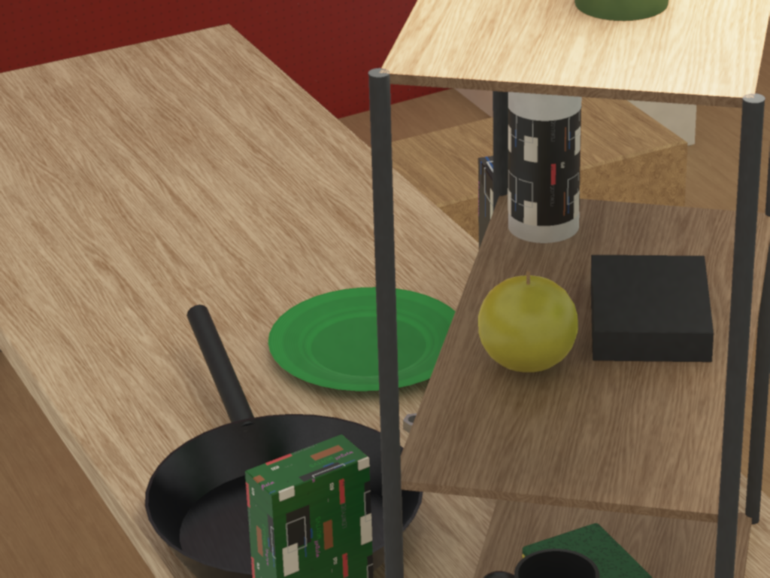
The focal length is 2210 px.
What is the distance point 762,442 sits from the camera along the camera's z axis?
1878 mm

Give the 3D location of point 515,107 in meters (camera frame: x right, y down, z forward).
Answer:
(0.100, -0.139, 1.698)

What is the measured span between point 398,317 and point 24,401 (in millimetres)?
1546

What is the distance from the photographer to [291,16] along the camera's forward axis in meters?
4.379

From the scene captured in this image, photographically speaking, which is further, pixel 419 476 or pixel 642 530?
pixel 642 530

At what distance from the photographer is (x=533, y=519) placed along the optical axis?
1.923 metres

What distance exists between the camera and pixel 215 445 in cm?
198.8

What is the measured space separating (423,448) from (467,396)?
0.233ft

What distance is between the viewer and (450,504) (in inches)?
77.06

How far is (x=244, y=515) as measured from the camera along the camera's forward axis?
1944 mm

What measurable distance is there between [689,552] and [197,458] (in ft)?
1.454

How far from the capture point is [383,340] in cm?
140.6

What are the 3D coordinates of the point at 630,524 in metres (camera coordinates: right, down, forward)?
(0.212, 0.204, 1.913)

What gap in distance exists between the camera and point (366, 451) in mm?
1983

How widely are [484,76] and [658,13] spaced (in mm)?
141

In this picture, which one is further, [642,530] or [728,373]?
[642,530]

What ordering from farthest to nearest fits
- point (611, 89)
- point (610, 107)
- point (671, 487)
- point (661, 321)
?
point (610, 107) > point (661, 321) > point (671, 487) > point (611, 89)
